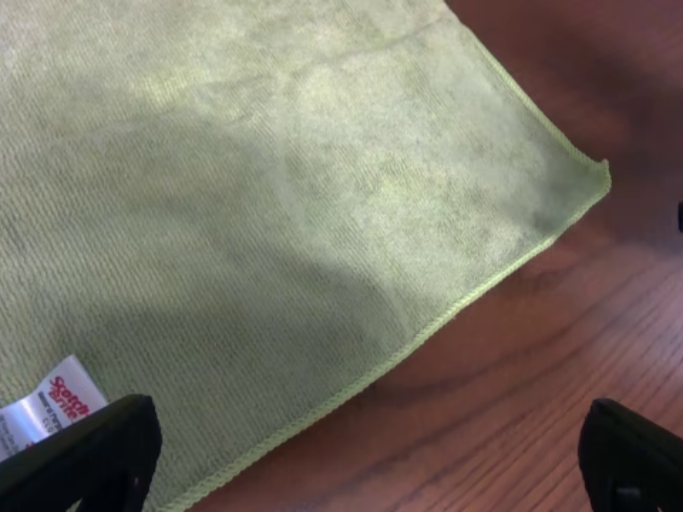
where's the green cloth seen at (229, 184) from the tool tip, lateral vertical and depth
[inches] Use signs: + is right and up and forward.
=> (-2.3, 0.5, 4.8)
The white tag — left of the gripper or not? Return a boolean.
=> true
tcp to the white tag along the approach axis, how far
[inches]
=> 1.6
